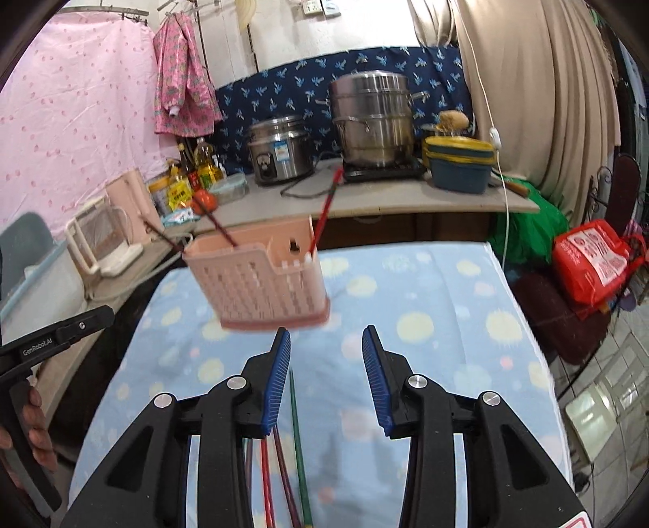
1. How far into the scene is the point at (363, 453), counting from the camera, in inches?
8.1
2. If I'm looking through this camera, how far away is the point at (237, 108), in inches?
38.2
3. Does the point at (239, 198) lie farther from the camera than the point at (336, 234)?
yes
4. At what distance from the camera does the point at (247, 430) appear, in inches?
2.5
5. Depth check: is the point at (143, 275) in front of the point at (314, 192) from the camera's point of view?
yes
